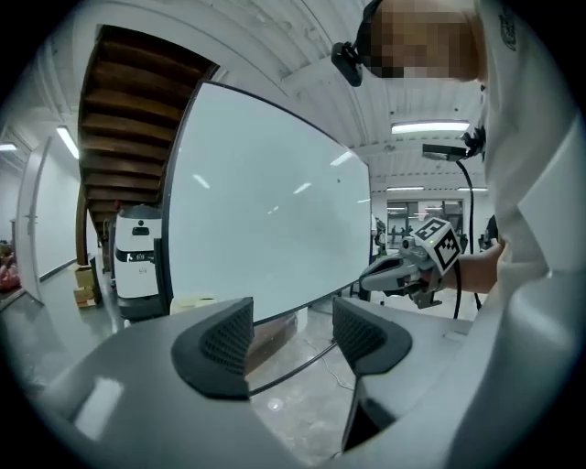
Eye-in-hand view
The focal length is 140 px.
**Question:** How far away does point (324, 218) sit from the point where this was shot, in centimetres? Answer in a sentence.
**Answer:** Point (324, 218) sits 66 centimetres from the camera.

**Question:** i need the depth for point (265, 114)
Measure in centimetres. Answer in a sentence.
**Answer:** Point (265, 114) sits 45 centimetres from the camera.

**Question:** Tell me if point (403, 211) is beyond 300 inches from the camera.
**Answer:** no

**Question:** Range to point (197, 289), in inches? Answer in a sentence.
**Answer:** Point (197, 289) lies at roughly 14 inches from the camera.

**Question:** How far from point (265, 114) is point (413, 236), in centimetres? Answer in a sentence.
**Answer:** The distance from point (413, 236) to point (265, 114) is 64 centimetres.

